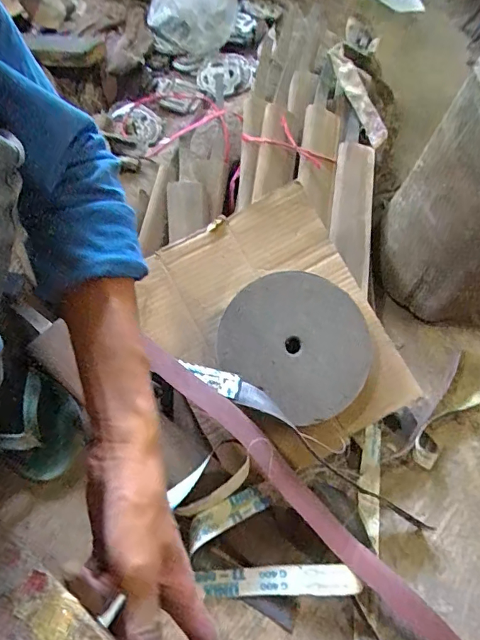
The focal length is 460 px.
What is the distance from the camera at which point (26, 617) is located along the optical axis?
219 mm

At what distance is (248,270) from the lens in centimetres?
62.6

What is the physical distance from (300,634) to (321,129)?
665 mm

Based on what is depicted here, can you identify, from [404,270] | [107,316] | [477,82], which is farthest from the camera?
[404,270]

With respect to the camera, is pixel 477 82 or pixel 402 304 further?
pixel 402 304

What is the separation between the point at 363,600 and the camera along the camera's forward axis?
0.539 metres

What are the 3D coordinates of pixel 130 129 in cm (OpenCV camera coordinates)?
(-17.4, -30.2, 71.3)

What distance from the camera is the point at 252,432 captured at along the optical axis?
0.523m

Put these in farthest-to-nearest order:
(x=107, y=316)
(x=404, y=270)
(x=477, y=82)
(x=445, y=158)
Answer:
1. (x=404, y=270)
2. (x=445, y=158)
3. (x=477, y=82)
4. (x=107, y=316)

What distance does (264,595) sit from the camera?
52.9 centimetres

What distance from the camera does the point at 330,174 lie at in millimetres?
700

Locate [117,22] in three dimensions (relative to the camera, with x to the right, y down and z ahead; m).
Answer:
(-0.221, -0.538, 0.808)

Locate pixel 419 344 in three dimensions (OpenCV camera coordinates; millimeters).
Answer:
(267, 36, 700)

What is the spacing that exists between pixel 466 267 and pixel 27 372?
1.941 ft

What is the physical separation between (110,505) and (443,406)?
53.2 cm

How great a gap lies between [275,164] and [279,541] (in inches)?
19.73

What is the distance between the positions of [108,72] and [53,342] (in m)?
0.450

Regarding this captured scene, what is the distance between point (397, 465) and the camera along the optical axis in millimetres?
621

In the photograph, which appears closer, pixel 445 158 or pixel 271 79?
pixel 445 158

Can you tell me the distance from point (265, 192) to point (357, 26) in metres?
0.449

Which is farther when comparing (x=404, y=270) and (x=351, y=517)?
(x=404, y=270)

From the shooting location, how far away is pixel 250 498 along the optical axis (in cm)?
55.3

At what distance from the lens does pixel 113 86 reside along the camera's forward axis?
0.729m
